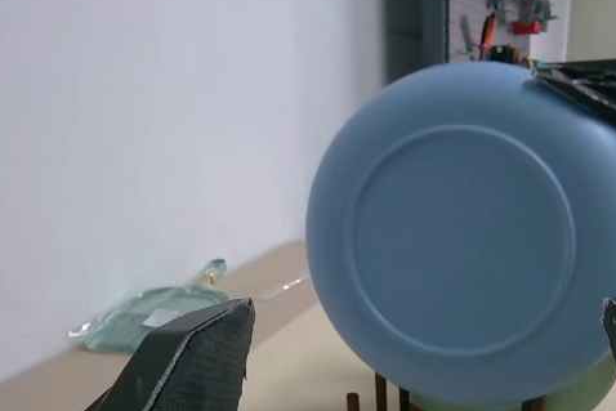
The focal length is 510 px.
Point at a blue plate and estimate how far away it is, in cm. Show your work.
Location: (480, 211)
Opposite edges: (383, 376), (566, 103)
Span in pixels = sqrt((566 - 383)^2 + (376 - 103)^2) = 329 px
Physical span ≈ 16.1 cm
Depth = focal length * physical span / span in pixels = 510 * 16.1 / 329 = 25.0 cm
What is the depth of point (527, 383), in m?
0.244
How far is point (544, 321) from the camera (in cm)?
22.8
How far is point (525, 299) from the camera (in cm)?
22.9
